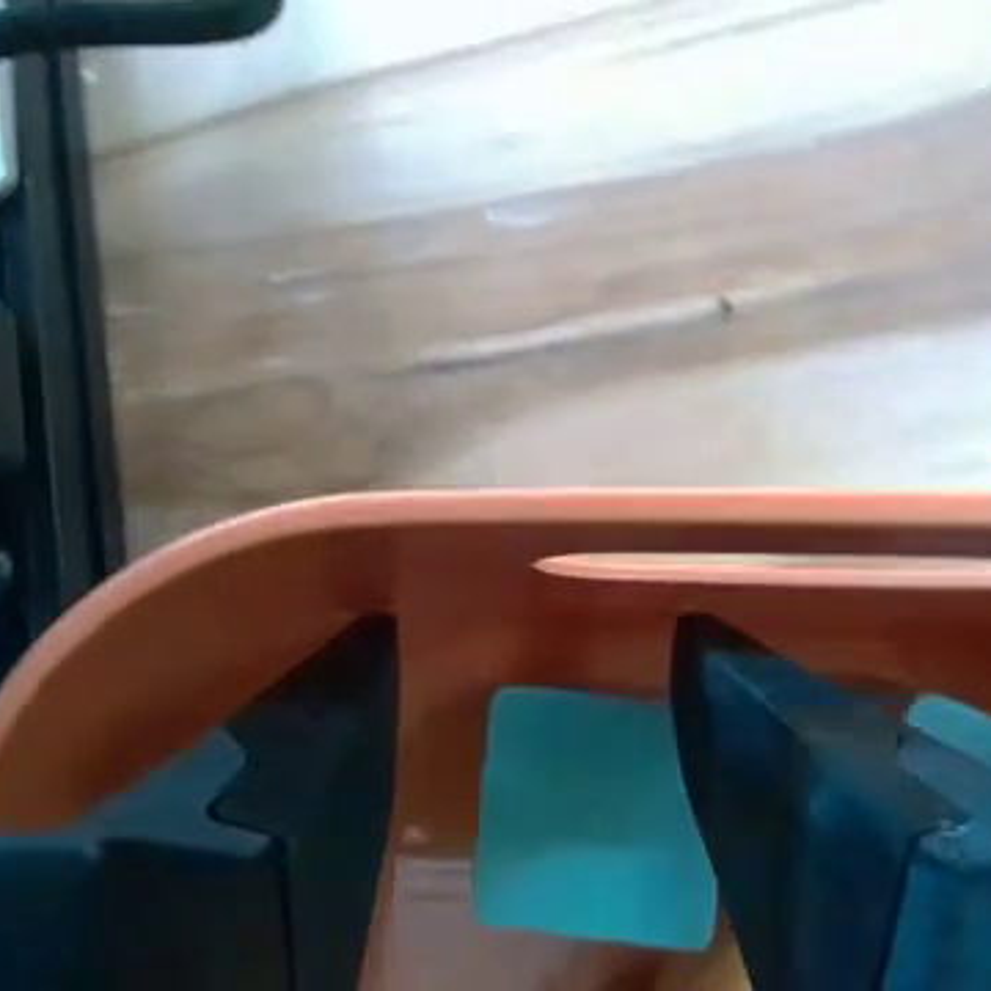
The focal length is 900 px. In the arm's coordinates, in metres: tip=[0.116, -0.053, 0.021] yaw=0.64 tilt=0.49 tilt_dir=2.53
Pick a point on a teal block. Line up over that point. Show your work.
Teal block: pixel (590, 816)
Going straight down, the gripper lands at: (555, 650)
Offset right in the image ≈ 0.005 m
Offset up in the image ≈ -0.021 m
Image right, in the arm's axes = (cos(yaw), sin(yaw)) = (cos(0.64), sin(0.64)) = (0.802, 0.597)
Image up, in the arm's axes = (-sin(yaw), cos(yaw)) = (-0.597, 0.802)
Move = offset right · image right + offset up · image up = 0.005 · (0.802, 0.597) + (-0.021) · (-0.597, 0.802) = (0.017, -0.014) m
Goal = tip + move = (0.116, -0.053) + (0.017, -0.014) = (0.133, -0.067) m
Distance to move = √(0.017² + (-0.014)²) = 0.022 m
Lined up to begin with (within 0.02 m)? 0.022 ≥ 0.02, so no
